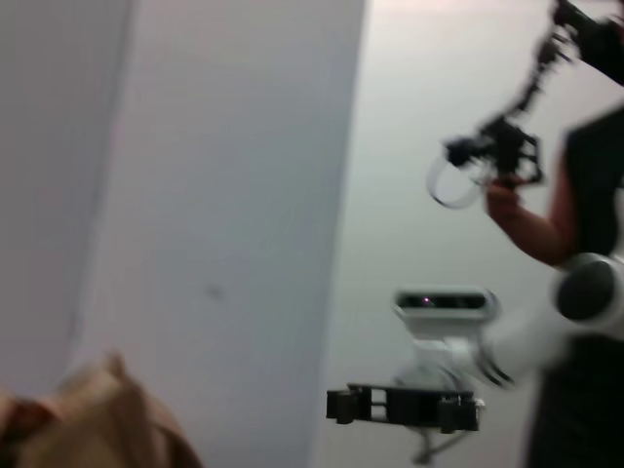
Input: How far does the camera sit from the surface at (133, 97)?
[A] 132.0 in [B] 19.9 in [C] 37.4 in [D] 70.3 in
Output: C
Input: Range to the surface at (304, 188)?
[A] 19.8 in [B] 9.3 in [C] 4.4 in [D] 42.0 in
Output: D
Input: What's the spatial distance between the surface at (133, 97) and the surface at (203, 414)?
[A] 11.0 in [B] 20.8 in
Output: B
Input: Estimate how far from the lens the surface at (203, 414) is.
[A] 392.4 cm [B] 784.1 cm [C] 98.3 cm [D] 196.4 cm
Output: C
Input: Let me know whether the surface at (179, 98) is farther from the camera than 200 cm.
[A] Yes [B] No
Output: B
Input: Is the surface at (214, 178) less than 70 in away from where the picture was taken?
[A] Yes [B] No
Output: A
